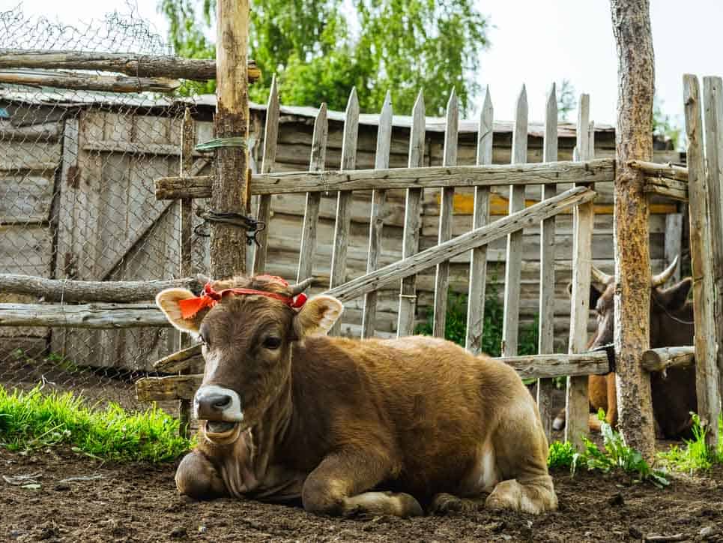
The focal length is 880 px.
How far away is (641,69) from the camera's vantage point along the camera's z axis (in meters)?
6.45

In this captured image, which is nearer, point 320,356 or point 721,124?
point 320,356

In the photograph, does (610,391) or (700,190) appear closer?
(700,190)

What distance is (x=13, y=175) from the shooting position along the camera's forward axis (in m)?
10.7

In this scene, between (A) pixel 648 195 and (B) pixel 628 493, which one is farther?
(A) pixel 648 195

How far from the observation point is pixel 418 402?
191 inches

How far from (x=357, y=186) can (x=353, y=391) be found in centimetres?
183

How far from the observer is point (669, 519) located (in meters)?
4.58

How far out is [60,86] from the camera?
6331 mm

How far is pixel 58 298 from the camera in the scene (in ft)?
20.3

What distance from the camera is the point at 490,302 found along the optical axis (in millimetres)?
11662

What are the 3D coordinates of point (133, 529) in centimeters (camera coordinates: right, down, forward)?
(-97, 109, 372)

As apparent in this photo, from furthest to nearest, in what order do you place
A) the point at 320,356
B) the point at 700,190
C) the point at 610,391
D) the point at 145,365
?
the point at 145,365 → the point at 610,391 → the point at 700,190 → the point at 320,356

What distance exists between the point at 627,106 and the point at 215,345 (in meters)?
3.81

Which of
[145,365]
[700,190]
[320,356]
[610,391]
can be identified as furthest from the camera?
[145,365]

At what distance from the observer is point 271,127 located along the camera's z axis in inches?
235

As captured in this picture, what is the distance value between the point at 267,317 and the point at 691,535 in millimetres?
2297

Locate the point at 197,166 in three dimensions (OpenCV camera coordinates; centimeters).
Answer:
(-200, -127, 1069)

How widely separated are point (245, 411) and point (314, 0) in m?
22.6

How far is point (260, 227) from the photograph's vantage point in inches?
232

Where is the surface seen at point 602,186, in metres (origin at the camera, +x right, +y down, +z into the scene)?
(3.27, -1.15, 11.90)

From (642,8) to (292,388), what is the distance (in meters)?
3.97

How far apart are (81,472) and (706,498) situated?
12.1ft
